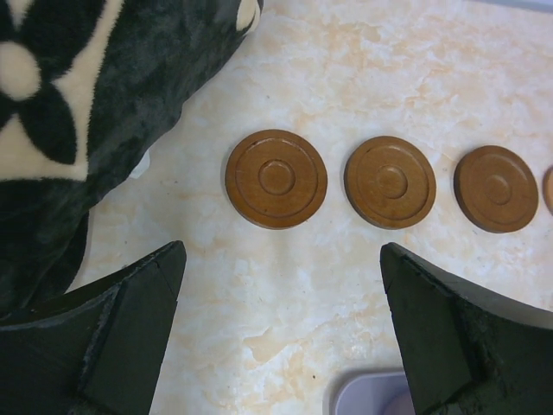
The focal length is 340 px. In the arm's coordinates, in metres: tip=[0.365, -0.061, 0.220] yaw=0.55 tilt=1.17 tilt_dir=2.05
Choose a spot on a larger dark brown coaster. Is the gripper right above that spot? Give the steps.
Larger dark brown coaster: pixel (275, 179)
Going straight down, the gripper lands at: (252, 284)
Error right in the image ≈ 0.020 m
Error up in the image ≈ 0.110 m
Image right, in the arm's axes = (cos(yaw), sin(yaw)) = (cos(0.55), sin(0.55)) = (0.853, 0.523)
Image up, in the arm's axes = (-sin(yaw), cos(yaw)) = (-0.523, 0.853)
Move = error right · image right + error up · image up = 0.020 · (0.853, 0.523) + 0.110 · (-0.523, 0.853) = (-0.040, 0.104) m
New position = tip + move = (0.365, -0.061) + (-0.040, 0.104) = (0.325, 0.043) m
Distance to move = √((-0.040)² + 0.104²) = 0.111 m
Lined up (within 0.02 m)? 0.111 ≥ 0.02, so no
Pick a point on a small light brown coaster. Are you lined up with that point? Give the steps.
Small light brown coaster: pixel (389, 177)
Going straight down, the gripper lands at: (252, 284)
Error right in the image ≈ 0.153 m
Error up in the image ≈ 0.121 m
Image right, in the arm's axes = (cos(yaw), sin(yaw)) = (cos(0.55), sin(0.55)) = (0.853, 0.523)
Image up, in the arm's axes = (-sin(yaw), cos(yaw)) = (-0.523, 0.853)
Move = error right · image right + error up · image up = 0.153 · (0.853, 0.523) + 0.121 · (-0.523, 0.853) = (0.067, 0.183) m
New position = tip + move = (0.365, -0.061) + (0.067, 0.183) = (0.432, 0.122) m
Distance to move = √(0.067² + 0.183²) = 0.195 m
Lined up (within 0.02 m)? 0.195 ≥ 0.02, so no
